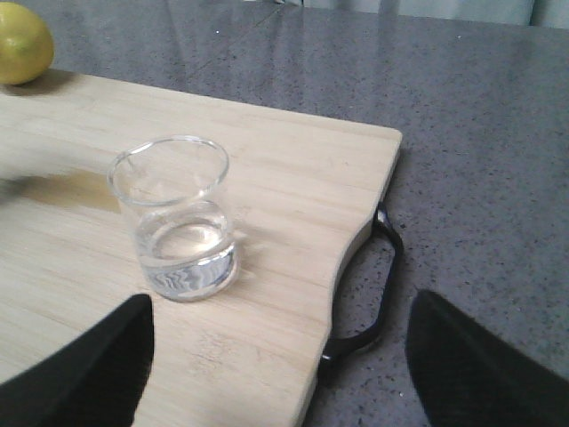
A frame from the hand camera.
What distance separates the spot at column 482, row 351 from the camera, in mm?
84 millimetres
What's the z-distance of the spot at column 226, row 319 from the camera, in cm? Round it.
19 centimetres
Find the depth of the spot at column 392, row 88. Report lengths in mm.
409 millimetres
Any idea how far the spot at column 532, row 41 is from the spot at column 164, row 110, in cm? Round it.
42 centimetres
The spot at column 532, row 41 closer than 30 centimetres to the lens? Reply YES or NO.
NO
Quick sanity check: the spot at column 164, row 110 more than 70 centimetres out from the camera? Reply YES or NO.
NO
